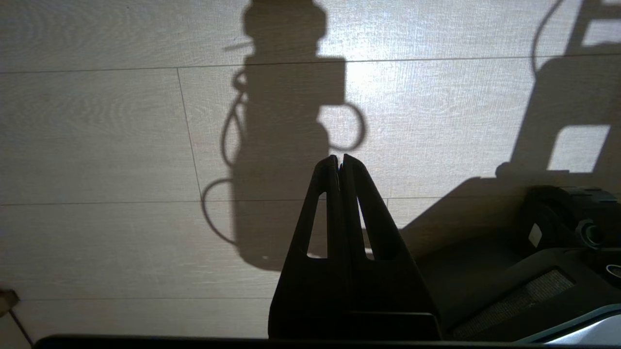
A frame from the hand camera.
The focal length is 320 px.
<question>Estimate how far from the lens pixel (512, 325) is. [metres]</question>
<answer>0.273 m.</answer>
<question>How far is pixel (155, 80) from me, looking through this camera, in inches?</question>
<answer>16.4 in.</answer>
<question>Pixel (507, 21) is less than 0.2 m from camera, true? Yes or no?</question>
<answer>No.</answer>
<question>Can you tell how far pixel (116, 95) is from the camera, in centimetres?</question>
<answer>42.6 cm.</answer>
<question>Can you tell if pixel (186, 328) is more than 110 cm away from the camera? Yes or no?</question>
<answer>No.</answer>
